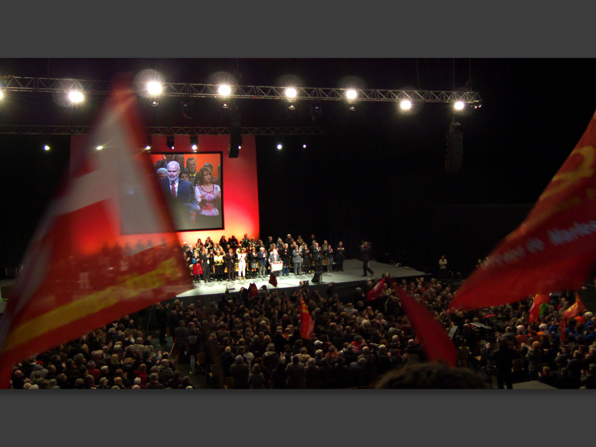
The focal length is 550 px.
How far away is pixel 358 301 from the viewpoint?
13.8 m

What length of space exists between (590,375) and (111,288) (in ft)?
22.9

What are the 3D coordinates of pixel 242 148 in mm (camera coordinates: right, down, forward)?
(-2168, -2935, 21827)

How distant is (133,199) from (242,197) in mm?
17640

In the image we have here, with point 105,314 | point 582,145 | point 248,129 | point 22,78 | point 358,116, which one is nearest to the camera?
point 105,314

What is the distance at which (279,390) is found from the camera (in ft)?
27.2

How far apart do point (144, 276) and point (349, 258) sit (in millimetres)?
18328

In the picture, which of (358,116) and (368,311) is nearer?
(368,311)

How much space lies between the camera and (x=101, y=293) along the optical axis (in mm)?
3828

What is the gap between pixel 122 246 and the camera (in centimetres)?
393

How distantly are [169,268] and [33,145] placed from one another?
17.9 metres

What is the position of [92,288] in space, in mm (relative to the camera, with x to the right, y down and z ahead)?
(-1400, 444, 3810)

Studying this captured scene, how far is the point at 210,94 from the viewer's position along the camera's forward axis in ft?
42.4

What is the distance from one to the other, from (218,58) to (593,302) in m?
12.2

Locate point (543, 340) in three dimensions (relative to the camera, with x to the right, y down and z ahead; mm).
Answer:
(4212, 2013, 9367)

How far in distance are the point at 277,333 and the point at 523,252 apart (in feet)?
21.0

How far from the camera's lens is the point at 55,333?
375cm

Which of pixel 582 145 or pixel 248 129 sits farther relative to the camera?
pixel 248 129

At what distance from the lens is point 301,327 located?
393 inches

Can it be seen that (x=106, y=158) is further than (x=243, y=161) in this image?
No

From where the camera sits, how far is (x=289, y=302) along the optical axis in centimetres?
1323

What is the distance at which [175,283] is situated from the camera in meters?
3.96

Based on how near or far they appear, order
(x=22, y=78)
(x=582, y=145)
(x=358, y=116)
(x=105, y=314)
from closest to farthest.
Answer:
(x=105, y=314)
(x=582, y=145)
(x=22, y=78)
(x=358, y=116)
